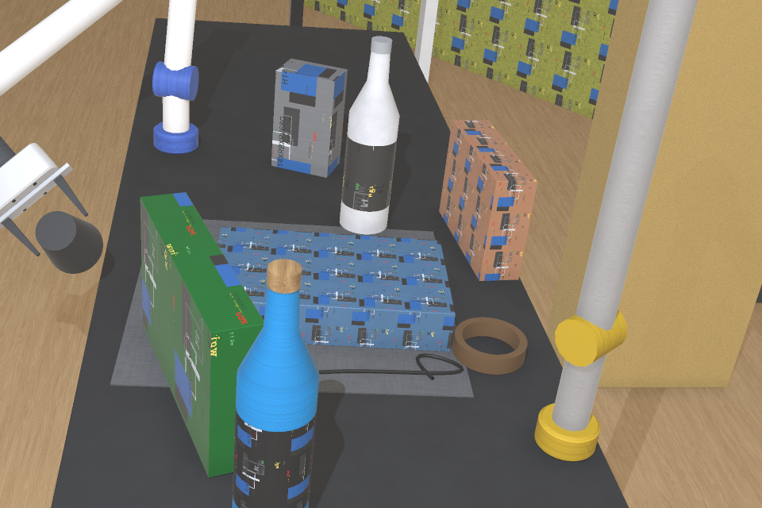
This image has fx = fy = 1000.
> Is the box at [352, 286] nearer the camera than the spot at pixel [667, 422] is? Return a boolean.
True
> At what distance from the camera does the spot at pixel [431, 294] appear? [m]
The spot at pixel [431, 294] appears at a camera distance of 1.31 meters.
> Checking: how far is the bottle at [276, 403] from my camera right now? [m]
The camera's distance to the bottle at [276, 403] comes out to 0.89 meters.
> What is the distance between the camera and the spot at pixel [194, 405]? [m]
The distance from the camera to the spot at pixel [194, 405] is 1.08 meters.
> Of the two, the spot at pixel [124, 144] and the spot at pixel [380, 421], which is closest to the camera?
Comparing the spot at pixel [124, 144] and the spot at pixel [380, 421], the smaller distance from the camera belongs to the spot at pixel [380, 421].
